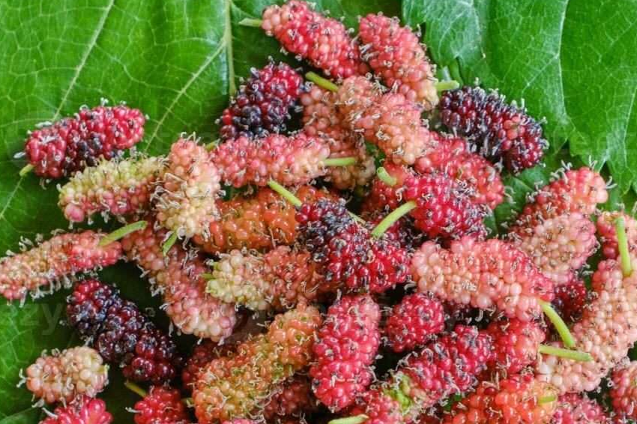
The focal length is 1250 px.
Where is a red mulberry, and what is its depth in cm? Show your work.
Pixel: (481, 276)
Opposite edges: (412, 260), (553, 293)
Apparent span = √((553 − 412)² + (293 − 260)²) = 145 px
Physical span ≈ 2.5 cm
Depth = focal length × physical span / apparent span = 1250 × 2.5 / 145 = 21.6 cm
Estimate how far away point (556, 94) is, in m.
0.235
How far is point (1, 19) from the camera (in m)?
0.232
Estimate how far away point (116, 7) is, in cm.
23.3
